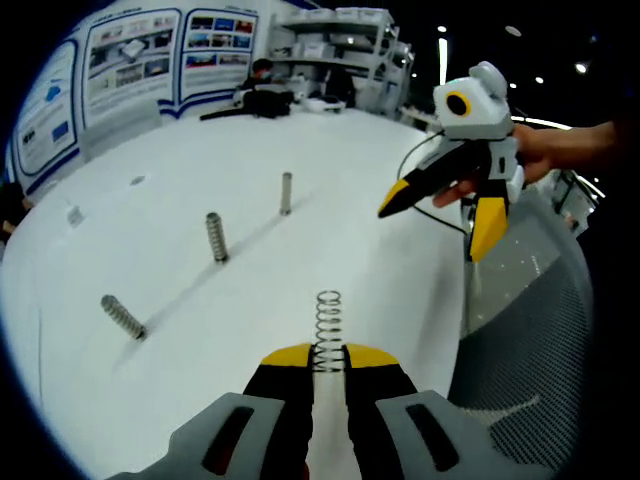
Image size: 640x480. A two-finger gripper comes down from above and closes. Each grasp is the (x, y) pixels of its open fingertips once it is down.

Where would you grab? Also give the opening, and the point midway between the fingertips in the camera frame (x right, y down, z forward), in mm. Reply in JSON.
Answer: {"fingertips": [[205, 235], [230, 246]], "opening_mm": 34, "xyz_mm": [-105, -4, 191]}

